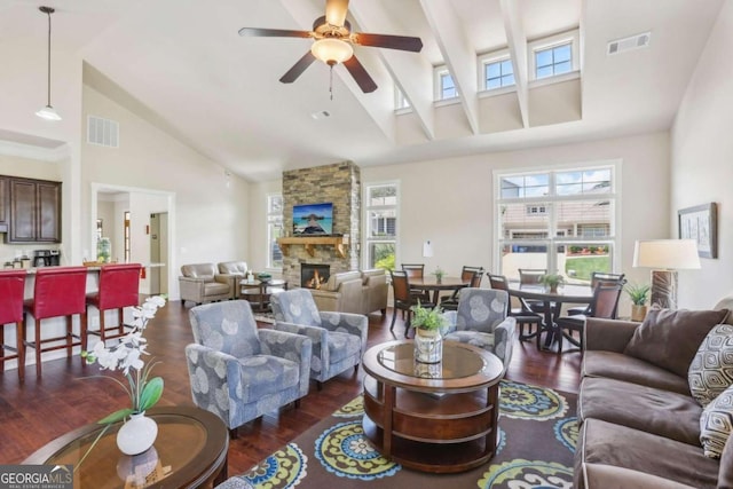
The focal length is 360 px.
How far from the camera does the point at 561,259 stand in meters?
6.14

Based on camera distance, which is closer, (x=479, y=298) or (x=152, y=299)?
(x=152, y=299)

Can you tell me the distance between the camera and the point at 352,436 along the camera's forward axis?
8.35 ft

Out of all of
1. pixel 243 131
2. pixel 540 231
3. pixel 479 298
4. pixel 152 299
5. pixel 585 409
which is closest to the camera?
pixel 152 299

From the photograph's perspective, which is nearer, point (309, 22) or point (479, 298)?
point (479, 298)

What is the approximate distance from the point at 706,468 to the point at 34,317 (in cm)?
534

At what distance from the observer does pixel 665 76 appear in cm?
426

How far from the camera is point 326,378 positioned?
3.33 m

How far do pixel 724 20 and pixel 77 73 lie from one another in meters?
7.86

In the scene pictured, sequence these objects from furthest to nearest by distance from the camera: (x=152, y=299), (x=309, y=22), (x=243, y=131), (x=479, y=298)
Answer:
(x=243, y=131) > (x=309, y=22) > (x=479, y=298) > (x=152, y=299)

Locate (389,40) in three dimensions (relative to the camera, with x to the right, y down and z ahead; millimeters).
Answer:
(199, -1725, 3021)

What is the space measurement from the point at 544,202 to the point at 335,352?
4.76m

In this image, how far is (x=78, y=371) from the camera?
3873 mm

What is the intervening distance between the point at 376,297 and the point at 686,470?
5407mm

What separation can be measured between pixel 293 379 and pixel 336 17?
2.87 m

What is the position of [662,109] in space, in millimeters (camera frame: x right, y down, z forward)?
(3974, -1814, 4793)

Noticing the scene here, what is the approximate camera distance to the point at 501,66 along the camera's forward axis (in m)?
5.81

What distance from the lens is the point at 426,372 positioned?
241 centimetres

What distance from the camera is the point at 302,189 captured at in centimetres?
872

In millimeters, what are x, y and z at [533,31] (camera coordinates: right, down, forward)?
(2450, -3132, 5250)

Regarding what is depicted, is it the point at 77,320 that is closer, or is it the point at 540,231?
the point at 77,320

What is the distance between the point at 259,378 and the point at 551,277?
3795 millimetres

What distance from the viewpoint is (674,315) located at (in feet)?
8.75
